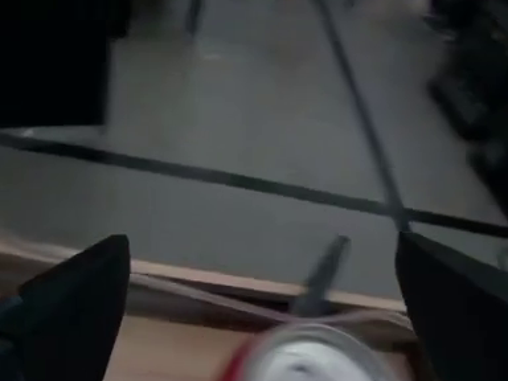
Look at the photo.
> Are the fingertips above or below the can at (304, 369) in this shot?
Above
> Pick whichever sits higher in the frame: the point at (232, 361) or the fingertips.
The fingertips
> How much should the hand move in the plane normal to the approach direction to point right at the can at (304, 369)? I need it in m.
Right 0.02 m / down 0.05 m
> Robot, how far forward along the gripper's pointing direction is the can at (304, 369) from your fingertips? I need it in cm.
~1 cm
